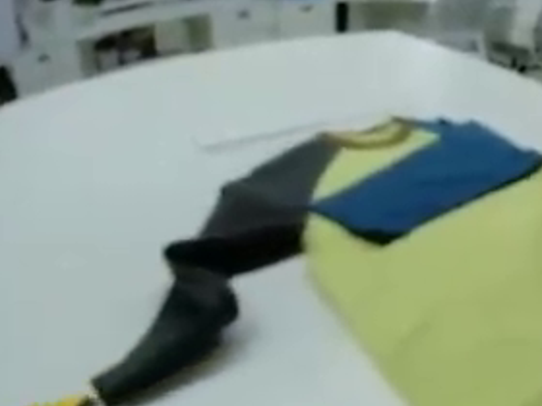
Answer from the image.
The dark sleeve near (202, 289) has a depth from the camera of 0.27 m.
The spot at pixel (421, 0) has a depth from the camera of 2.50 m.
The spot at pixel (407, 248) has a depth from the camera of 0.33 m.
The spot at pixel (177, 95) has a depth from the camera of 0.75 m.
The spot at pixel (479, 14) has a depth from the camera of 2.31 m.
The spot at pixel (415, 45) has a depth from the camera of 1.03 m.
